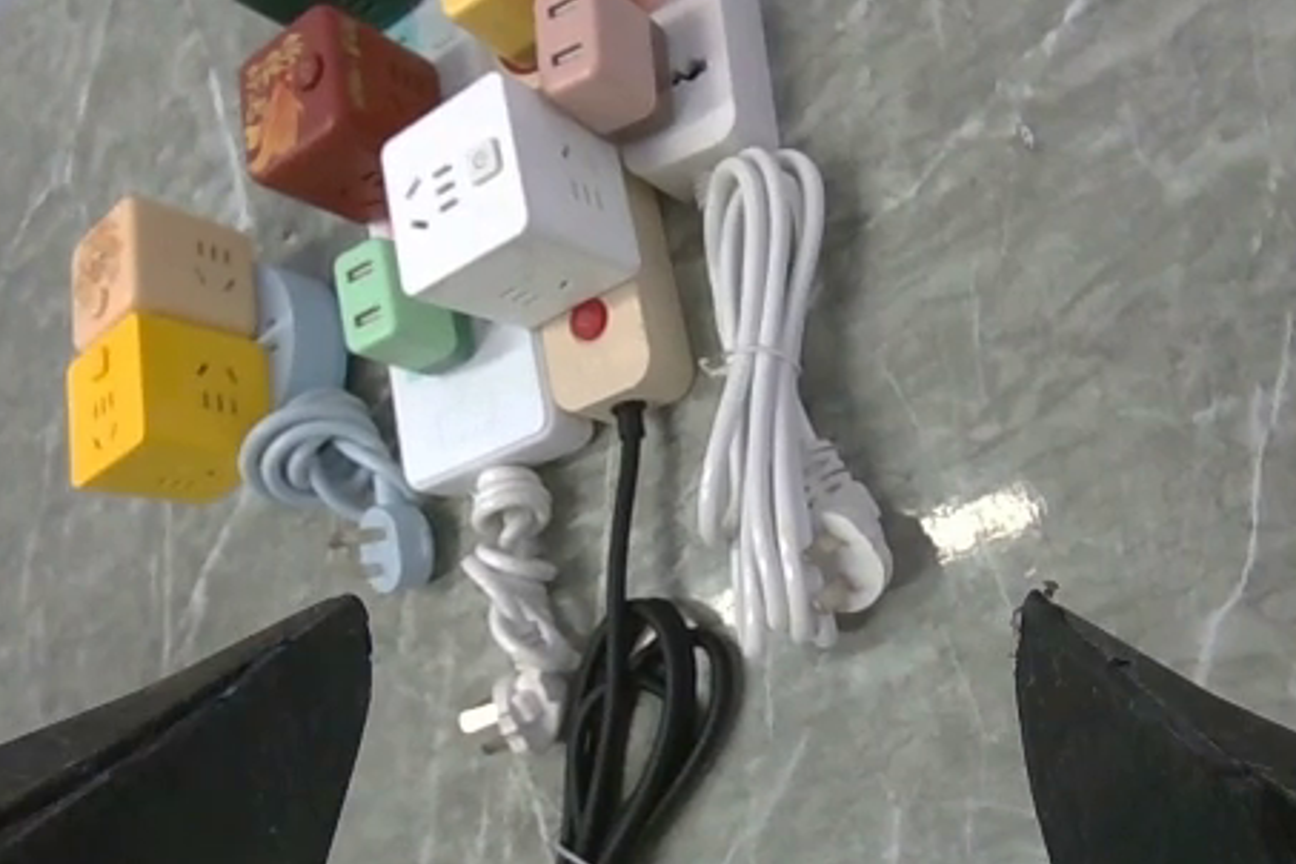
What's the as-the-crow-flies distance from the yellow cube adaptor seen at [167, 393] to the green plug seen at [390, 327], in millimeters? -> Somewhere around 119 millimeters.
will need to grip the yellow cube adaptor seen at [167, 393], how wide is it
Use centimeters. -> 7.9 centimeters
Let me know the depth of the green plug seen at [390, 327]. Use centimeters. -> Depth: 39.9 centimeters.
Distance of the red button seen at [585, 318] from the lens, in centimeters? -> Around 41.0 centimeters.
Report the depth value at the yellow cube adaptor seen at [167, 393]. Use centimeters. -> The camera is 45.0 centimeters from the yellow cube adaptor seen at [167, 393].
